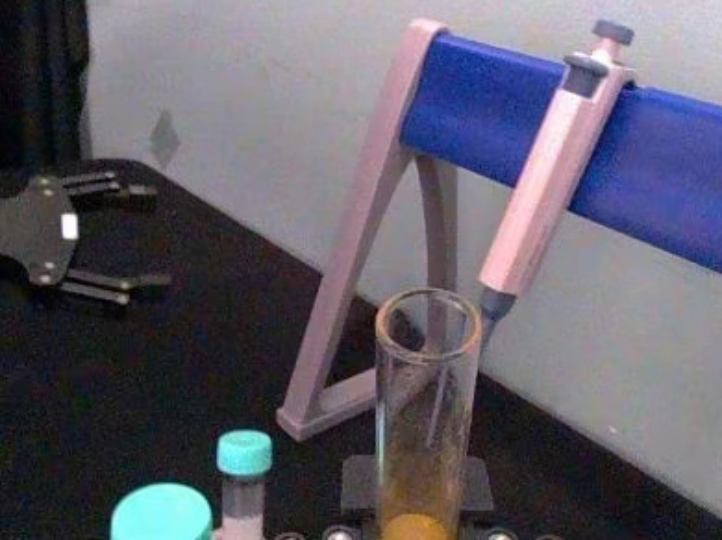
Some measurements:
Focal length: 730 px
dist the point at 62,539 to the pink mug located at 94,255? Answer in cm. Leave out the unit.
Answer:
Pink mug not found
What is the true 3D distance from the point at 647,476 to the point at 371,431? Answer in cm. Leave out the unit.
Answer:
19.0
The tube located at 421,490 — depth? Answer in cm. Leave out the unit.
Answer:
13.2
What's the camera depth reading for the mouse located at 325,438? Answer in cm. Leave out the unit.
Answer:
Not in this picture
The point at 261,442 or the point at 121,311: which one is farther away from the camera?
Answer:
point at 121,311
